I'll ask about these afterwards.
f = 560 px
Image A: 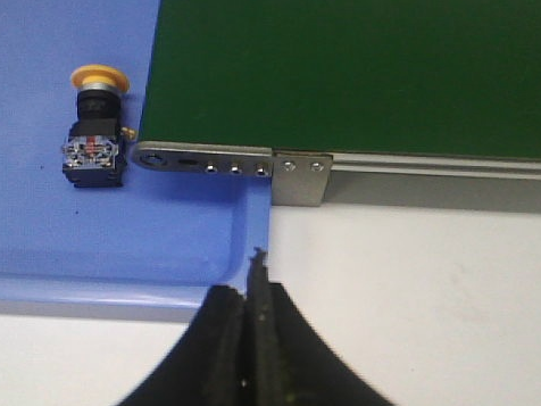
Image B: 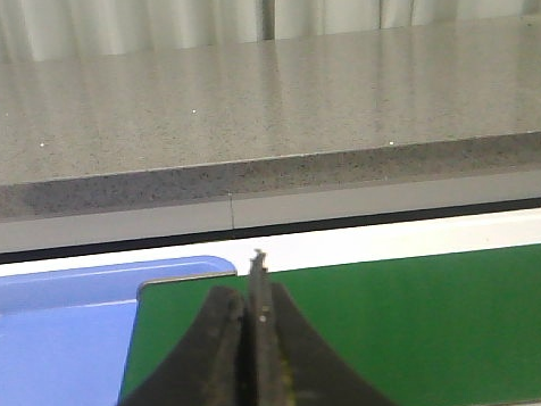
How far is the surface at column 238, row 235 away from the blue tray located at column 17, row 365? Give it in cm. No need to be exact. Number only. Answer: 27
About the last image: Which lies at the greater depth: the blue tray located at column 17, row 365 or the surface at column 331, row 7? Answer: surface at column 331, row 7
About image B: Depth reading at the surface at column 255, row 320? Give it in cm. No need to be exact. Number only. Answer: 10
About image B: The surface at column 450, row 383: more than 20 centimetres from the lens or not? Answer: Yes.
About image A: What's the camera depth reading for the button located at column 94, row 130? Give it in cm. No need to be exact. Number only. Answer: 36
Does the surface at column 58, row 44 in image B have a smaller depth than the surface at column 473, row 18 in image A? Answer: No.
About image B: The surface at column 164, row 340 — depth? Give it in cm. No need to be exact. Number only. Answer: 38
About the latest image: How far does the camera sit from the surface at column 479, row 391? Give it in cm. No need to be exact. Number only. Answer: 33
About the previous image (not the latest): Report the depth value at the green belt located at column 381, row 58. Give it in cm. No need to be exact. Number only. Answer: 33
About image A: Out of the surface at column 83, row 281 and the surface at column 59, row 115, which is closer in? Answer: surface at column 83, row 281
